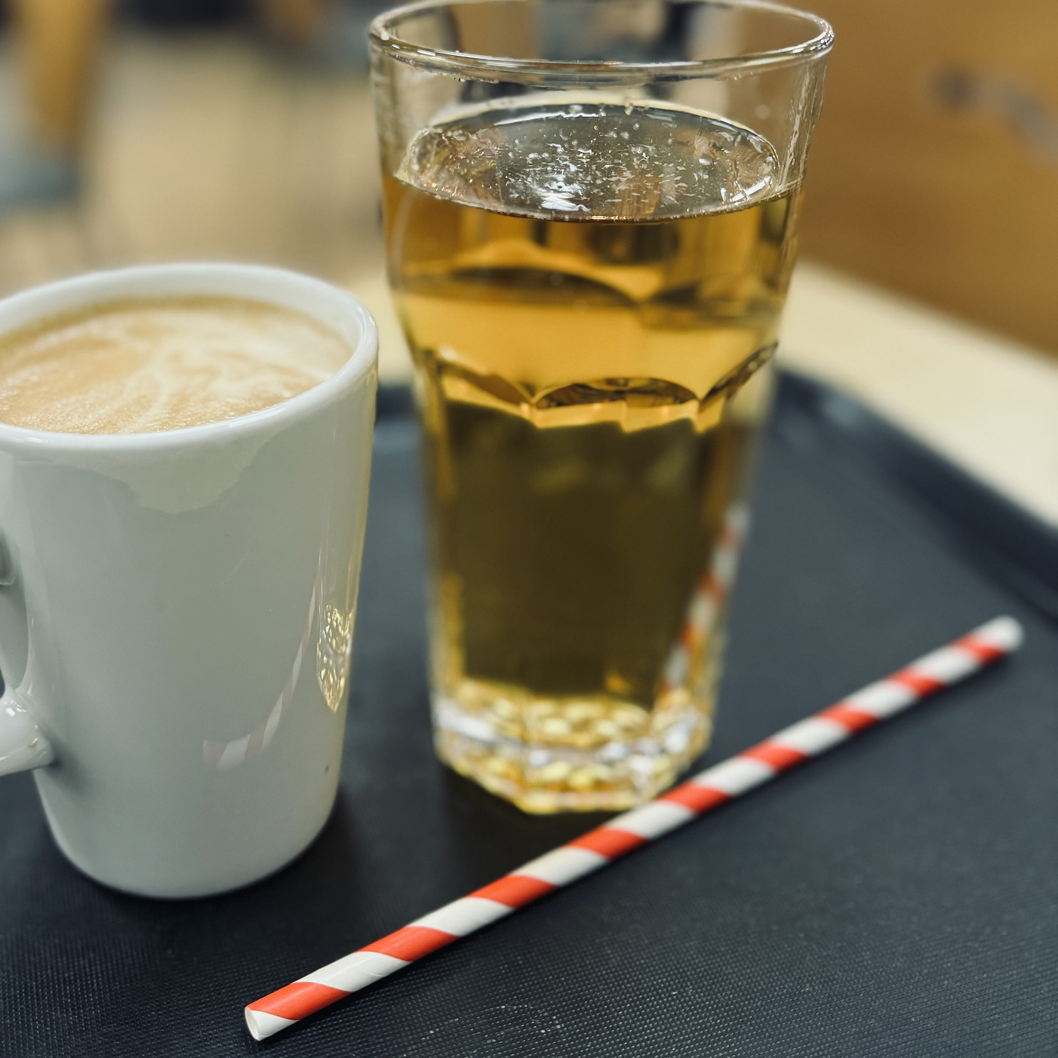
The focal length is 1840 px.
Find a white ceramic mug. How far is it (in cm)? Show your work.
Pixel: (130, 603)
Edge pixels: (66, 853), (229, 270)
Apparent size = √((229 − 66)² + (853 − 270)²) = 605 px
True size ≈ 10.7 cm
Depth = focal length × true size ÷ apparent size = 1840 × 10.7 ÷ 605 = 32.5 cm
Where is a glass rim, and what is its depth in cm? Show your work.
Pixel: (592, 67)
Edge pixels: (367, 35), (834, 38)
Apparent size = √((834 − 367)² + (38 − 35)²) = 467 px
True size ≈ 8.3 cm
Depth = focal length × true size ÷ apparent size = 1840 × 8.3 ÷ 467 = 32.7 cm
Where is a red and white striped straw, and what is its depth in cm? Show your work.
Pixel: (638, 828)
Edge pixels: (250, 1025), (1019, 627)
Apparent size = √((1019 − 250)² + (1025 − 627)²) = 866 px
True size ≈ 17.0 cm
Depth = focal length × true size ÷ apparent size = 1840 × 17.0 ÷ 866 = 36.1 cm
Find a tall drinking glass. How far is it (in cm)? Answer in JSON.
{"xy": [588, 356], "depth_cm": 35.6}
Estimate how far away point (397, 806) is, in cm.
37.5
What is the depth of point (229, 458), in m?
0.307
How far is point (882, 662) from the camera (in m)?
0.409
